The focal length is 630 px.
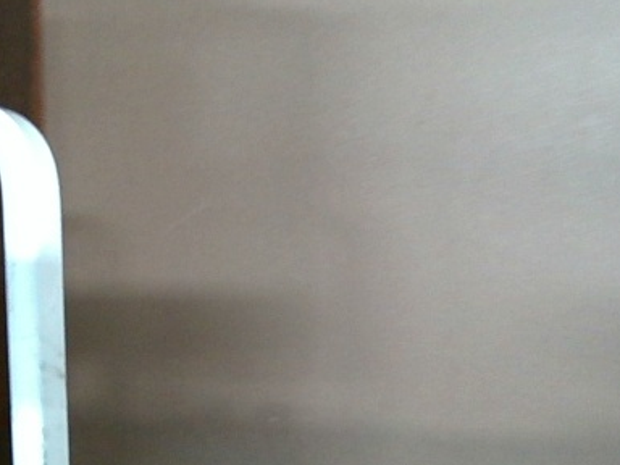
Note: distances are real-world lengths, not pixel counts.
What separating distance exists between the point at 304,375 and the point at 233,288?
49 millimetres

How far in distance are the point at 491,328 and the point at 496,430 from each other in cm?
4.3

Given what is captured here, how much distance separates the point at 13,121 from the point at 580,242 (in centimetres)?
22.1

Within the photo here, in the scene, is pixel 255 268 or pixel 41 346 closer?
pixel 41 346

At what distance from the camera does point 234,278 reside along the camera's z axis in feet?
0.90

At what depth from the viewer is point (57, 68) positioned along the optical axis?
281mm

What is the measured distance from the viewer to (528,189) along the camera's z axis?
264 millimetres

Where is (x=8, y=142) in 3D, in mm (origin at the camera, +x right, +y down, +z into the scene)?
(-59, -18, 120)

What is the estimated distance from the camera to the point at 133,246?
27.9 cm

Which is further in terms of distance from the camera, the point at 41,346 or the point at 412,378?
the point at 412,378

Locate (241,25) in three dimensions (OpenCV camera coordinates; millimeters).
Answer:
(-30, -89, 274)

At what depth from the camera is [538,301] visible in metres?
0.26

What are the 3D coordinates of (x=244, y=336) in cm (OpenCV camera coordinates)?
(-2.9, 4.6, 27.4)

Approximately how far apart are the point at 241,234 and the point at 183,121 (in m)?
0.06

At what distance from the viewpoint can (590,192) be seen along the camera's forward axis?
0.26m

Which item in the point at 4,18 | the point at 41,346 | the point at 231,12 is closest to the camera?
the point at 41,346

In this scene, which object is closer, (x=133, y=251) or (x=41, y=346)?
(x=41, y=346)

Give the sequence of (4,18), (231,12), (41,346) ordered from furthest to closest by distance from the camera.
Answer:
(231,12) > (4,18) > (41,346)

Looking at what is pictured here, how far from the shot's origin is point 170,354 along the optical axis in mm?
277

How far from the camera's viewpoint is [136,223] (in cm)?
27.8

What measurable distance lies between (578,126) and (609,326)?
0.269ft

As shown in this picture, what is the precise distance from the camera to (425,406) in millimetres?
268
